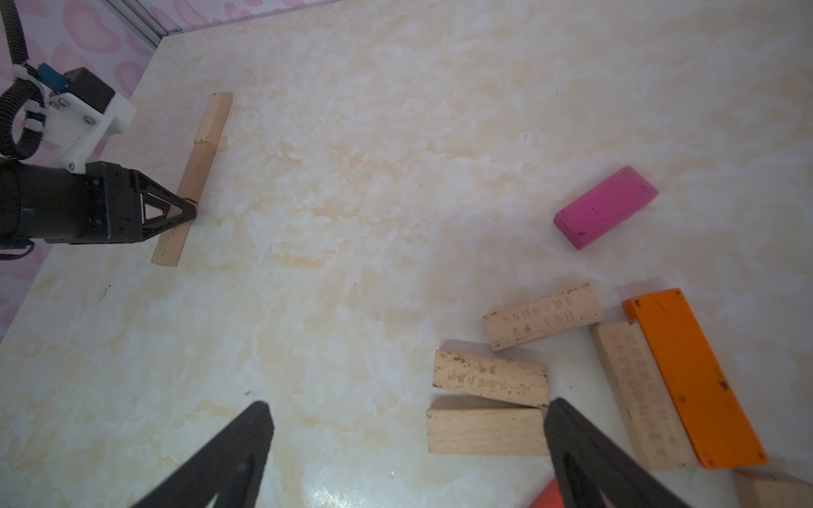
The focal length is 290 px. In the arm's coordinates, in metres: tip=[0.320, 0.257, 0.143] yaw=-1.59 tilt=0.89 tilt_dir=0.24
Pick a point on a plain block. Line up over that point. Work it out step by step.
Plain block: pixel (484, 425)
Spot straight below the gripper: (457, 397)
Error right in the image ≈ 0.018 m
Error up in the image ≈ -0.015 m
Image right, in the arm's axes = (cos(yaw), sin(yaw)) = (cos(-1.59), sin(-1.59)) = (-0.019, -1.000)
Image up, in the arm's axes = (-sin(yaw), cos(yaw)) = (1.000, -0.019)
Move = error right × image right + error up × image up = 0.018 × (-0.019, -1.000) + (-0.015) × (1.000, -0.019) = (-0.015, -0.018) m
Target = tip + move = (0.320, 0.257) + (-0.015, -0.018) = (0.305, 0.239) m
Distance to move = √((-0.015)² + (-0.018)²) = 0.023 m
Lined up already (within 0.02 m)? 0.023 ≥ 0.02, so no
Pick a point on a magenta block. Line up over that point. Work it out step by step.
Magenta block: pixel (605, 207)
Spot straight below the gripper: (457, 397)
Error right in the image ≈ 0.115 m
Error up in the image ≈ 0.119 m
Image right, in the arm's axes = (cos(yaw), sin(yaw)) = (cos(-1.59), sin(-1.59)) = (-0.019, -1.000)
Image up, in the arm's axes = (-sin(yaw), cos(yaw)) = (1.000, -0.019)
Move = error right × image right + error up × image up = 0.115 × (-0.019, -1.000) + 0.119 × (1.000, -0.019) = (0.117, -0.117) m
Target = tip + move = (0.320, 0.257) + (0.117, -0.117) = (0.437, 0.140) m
Distance to move = √(0.117² + (-0.117)²) = 0.165 m
Lined up already (within 0.02 m)? 0.165 ≥ 0.02, so no
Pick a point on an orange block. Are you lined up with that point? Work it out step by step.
Orange block: pixel (691, 378)
Spot straight below the gripper: (457, 397)
Error right in the image ≈ 0.137 m
Error up in the image ≈ 0.013 m
Image right, in the arm's axes = (cos(yaw), sin(yaw)) = (cos(-1.59), sin(-1.59)) = (-0.019, -1.000)
Image up, in the arm's axes = (-sin(yaw), cos(yaw)) = (1.000, -0.019)
Move = error right × image right + error up × image up = 0.137 × (-0.019, -1.000) + 0.013 × (1.000, -0.019) = (0.010, -0.137) m
Target = tip + move = (0.320, 0.257) + (0.010, -0.137) = (0.330, 0.120) m
Distance to move = √(0.010² + (-0.137)²) = 0.137 m
Lined up (within 0.02 m)? 0.137 ≥ 0.02, so no
